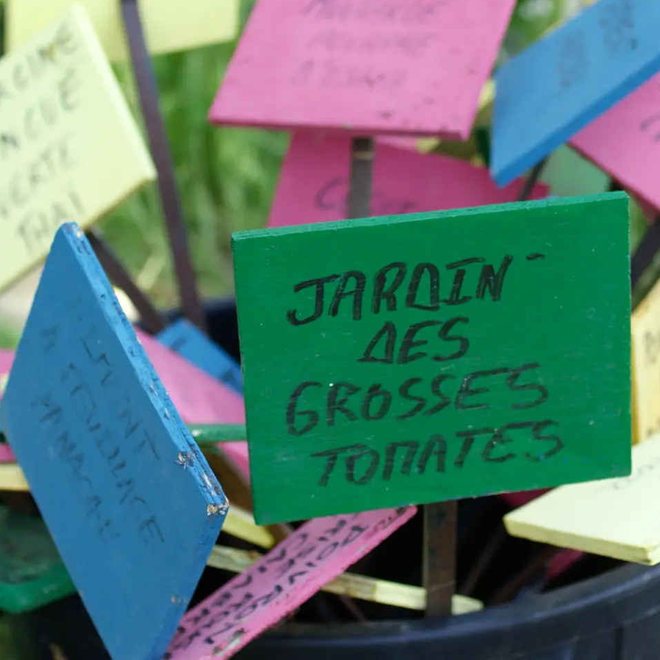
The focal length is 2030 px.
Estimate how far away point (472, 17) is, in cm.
102.1
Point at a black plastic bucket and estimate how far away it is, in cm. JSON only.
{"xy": [499, 631], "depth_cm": 85.7}
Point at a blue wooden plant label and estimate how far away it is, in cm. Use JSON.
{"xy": [585, 67], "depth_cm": 95.3}
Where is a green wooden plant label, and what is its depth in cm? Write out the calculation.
Position in the image: (435, 353)
Edge pixels: (248, 393), (626, 313)
Apparent size = √((626 - 248)² + (393 - 313)²) = 386 px
Real size ≈ 14.9 cm
Depth = focal length · real size / apparent size = 2030 · 14.9 / 386 = 78.4 cm
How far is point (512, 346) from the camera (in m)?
0.788
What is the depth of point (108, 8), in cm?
108.3
